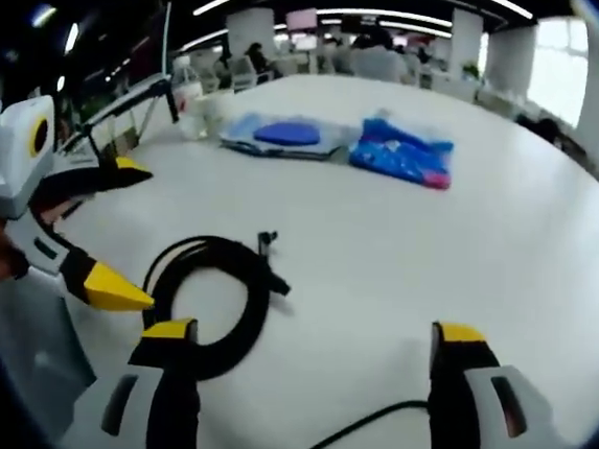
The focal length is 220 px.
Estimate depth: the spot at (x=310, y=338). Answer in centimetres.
About 13.0 centimetres.

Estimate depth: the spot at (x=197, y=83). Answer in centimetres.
About 33.2 centimetres.

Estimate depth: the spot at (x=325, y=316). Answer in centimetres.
About 14.0 centimetres.

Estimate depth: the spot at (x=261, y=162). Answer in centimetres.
About 28.8 centimetres.

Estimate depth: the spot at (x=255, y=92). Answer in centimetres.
About 67.3 centimetres.

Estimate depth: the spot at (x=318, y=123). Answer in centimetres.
About 34.3 centimetres.

